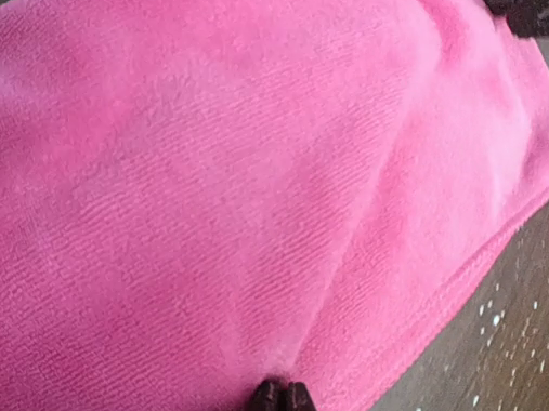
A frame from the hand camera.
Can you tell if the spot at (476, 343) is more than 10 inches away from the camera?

No.

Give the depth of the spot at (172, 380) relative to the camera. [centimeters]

About 8.6 centimeters.

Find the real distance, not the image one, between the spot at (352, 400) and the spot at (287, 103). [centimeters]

About 9.6 centimeters.

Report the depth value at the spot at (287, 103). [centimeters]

About 10.1 centimeters.

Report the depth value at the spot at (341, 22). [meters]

About 0.107 meters.

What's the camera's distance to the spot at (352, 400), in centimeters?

About 10.6 centimeters.

